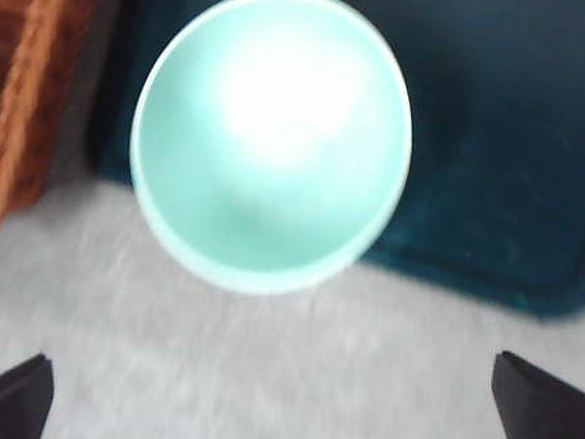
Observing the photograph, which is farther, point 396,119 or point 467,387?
point 467,387

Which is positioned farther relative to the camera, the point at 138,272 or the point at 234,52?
the point at 138,272

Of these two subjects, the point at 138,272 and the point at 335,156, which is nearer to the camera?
the point at 335,156

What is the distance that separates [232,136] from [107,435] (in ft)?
0.570

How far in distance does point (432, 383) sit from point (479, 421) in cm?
2.5

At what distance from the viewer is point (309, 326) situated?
0.966 feet

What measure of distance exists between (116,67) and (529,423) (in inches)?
11.24

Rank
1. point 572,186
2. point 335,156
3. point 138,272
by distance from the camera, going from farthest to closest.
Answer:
1. point 138,272
2. point 335,156
3. point 572,186

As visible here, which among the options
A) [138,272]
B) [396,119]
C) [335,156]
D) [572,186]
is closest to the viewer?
[396,119]

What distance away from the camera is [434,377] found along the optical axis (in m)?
0.277

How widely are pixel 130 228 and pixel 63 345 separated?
7.6 cm

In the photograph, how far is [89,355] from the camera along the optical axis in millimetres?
324

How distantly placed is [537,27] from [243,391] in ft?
0.719

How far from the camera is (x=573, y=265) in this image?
0.261 meters

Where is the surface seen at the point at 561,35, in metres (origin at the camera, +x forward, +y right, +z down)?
(0.268, 0.117, -0.080)

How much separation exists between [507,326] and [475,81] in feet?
0.365

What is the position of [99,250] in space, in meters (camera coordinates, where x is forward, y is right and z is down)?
(0.327, -0.106, 0.017)

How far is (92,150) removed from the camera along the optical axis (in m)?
0.328

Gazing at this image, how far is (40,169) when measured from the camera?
32.3 cm

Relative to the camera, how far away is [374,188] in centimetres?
24.9

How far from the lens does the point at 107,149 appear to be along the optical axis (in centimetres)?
32.6

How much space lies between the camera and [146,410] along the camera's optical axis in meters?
0.313

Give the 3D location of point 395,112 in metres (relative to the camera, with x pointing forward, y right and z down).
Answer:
(0.235, 0.040, -0.042)
